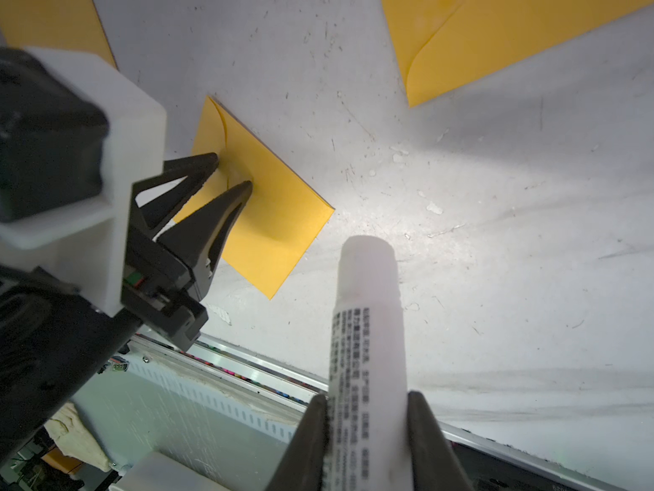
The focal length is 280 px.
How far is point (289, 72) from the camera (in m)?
0.17
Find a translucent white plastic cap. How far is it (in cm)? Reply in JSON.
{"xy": [359, 289], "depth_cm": 9.4}
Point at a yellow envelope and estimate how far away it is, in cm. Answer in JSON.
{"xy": [455, 39], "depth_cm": 13.5}
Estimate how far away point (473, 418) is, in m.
0.24
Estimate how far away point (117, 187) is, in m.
0.09
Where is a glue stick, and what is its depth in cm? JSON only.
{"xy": [368, 456], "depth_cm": 6.7}
